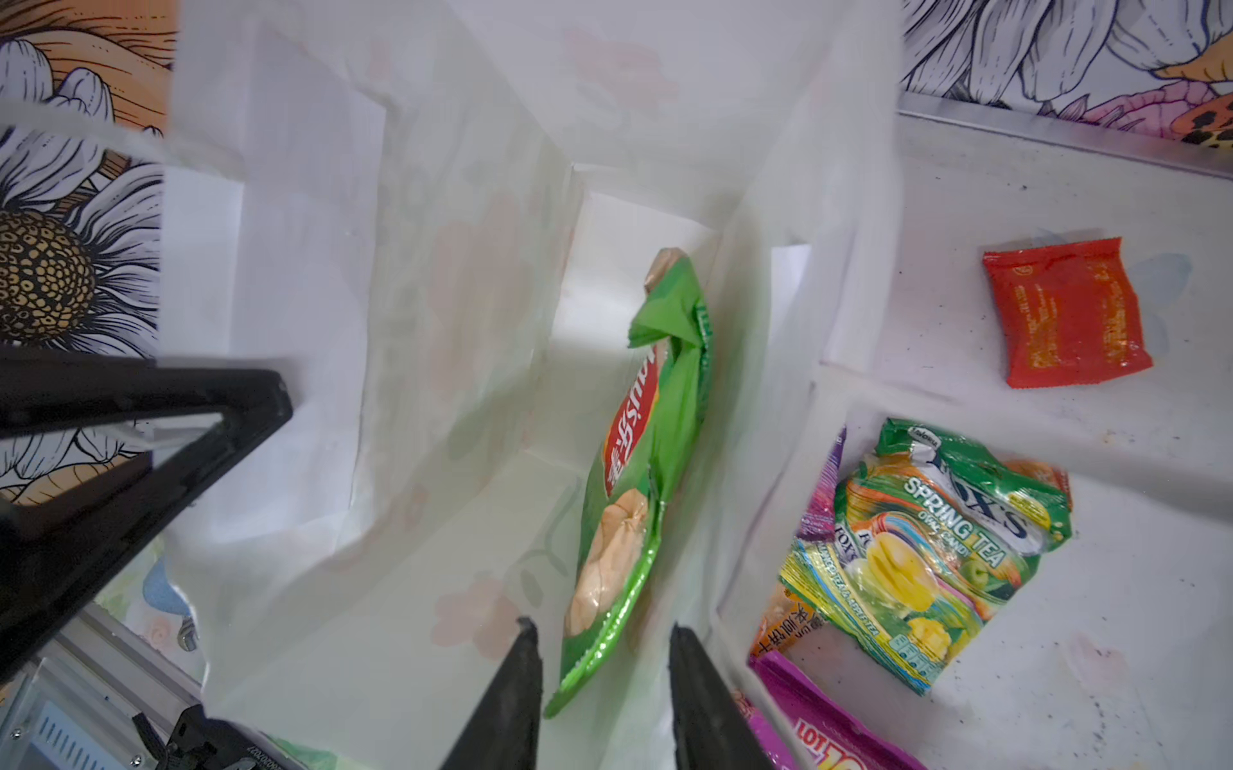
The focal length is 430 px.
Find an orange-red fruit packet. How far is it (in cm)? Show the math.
Position in the image: (1063, 292)
Endpoints: (1055, 246), (1082, 384)
Apparent size = sqrt((1082 - 1055)**2 + (384 - 246)**2) = 141 px
Real size ~ 10.1 cm
Distance from the camera = focal length * real size / apparent size = 430 * 10.1 / 141 = 30.8 cm
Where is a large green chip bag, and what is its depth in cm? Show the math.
Position in the image: (948, 520)
Endpoints: (850, 634), (995, 457)
Apparent size = sqrt((995 - 850)**2 + (634 - 457)**2) = 229 px
Real size ~ 15.4 cm
Distance from the camera = focal length * real size / apparent size = 430 * 15.4 / 229 = 28.9 cm
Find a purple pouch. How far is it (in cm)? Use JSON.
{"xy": [815, 527], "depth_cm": 30.8}
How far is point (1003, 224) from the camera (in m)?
0.359
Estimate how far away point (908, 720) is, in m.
0.308
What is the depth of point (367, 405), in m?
0.166
